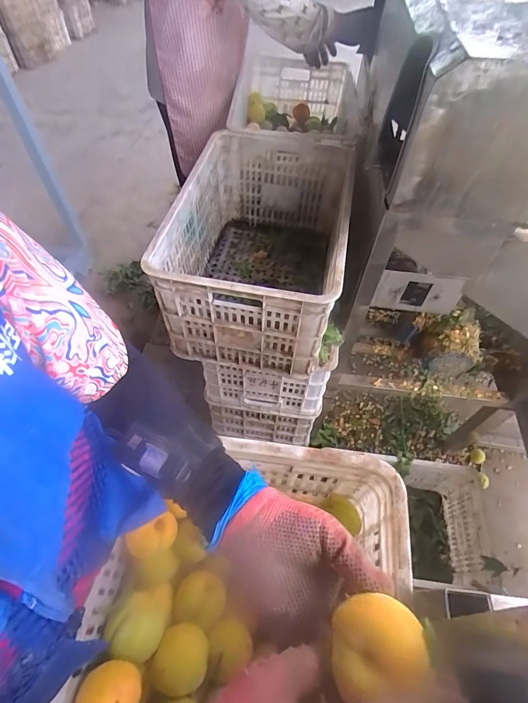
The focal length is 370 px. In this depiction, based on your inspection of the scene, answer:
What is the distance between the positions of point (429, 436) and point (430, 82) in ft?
4.269

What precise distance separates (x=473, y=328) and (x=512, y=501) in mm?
802

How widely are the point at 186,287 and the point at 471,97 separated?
51.2 centimetres

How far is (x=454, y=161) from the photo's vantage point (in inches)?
23.20

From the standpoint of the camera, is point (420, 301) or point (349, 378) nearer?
point (420, 301)

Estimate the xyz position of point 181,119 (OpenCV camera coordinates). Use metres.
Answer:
(-0.240, -0.678, 1.076)

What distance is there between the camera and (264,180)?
0.948m

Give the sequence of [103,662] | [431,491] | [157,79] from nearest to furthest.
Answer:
[103,662], [157,79], [431,491]

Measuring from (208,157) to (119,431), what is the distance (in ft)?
2.423

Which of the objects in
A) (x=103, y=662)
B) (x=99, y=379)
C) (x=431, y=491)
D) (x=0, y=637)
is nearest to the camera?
(x=0, y=637)

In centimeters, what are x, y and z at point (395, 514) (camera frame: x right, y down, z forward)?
(15.3, 19.0, 42.9)

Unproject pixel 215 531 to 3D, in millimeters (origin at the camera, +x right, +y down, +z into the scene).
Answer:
(-39, 144, 295)

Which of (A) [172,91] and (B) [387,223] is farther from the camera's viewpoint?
(A) [172,91]

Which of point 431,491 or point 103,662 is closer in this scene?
point 103,662

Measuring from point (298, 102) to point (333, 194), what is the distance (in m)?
0.472

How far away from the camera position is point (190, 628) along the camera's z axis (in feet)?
1.540

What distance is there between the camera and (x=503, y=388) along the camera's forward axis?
121.0 centimetres

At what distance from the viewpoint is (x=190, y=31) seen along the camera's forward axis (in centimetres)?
91.1

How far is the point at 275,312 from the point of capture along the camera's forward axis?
667 mm

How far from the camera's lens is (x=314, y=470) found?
480 millimetres

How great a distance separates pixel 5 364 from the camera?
0.205m

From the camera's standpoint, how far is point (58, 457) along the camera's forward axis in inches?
9.65

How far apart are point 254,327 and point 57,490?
50.4cm
